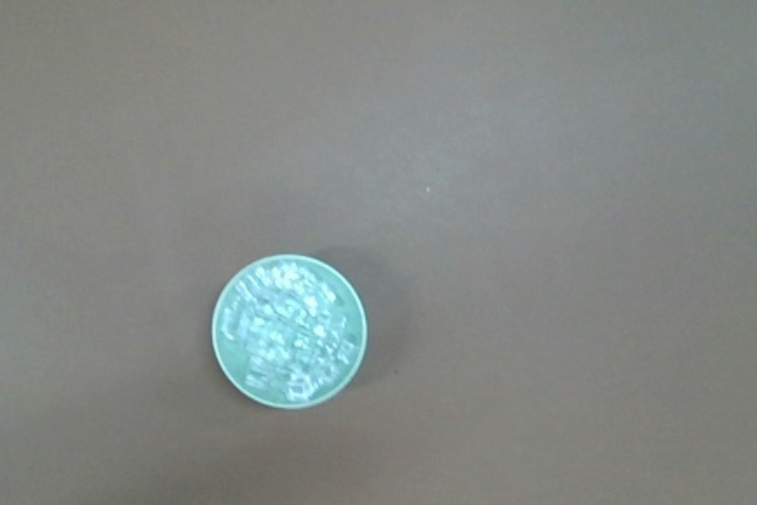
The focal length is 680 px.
Not the length, the width: how wide is the pale green round bowl at pixel (288, 317)? Round it. Answer: ~14 cm
So how far away from us is the pale green round bowl at pixel (288, 317) in this picture? Round it. Answer: ~61 cm
